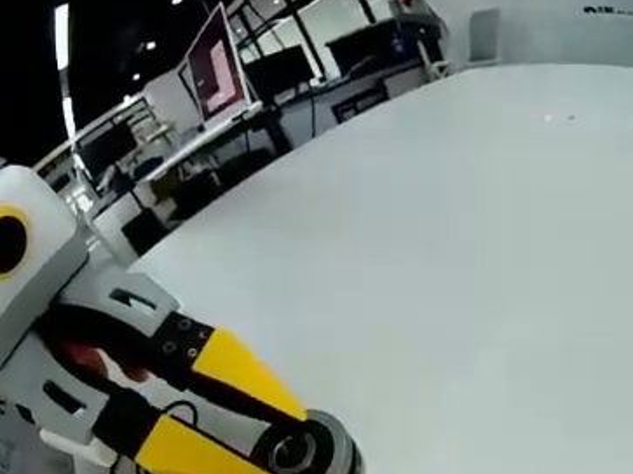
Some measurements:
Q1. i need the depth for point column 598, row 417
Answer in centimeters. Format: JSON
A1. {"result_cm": 9.0}

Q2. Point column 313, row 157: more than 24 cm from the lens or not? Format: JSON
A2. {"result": true}

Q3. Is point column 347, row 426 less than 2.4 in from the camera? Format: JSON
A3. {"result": false}

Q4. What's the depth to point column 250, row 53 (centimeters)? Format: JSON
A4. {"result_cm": 424.6}

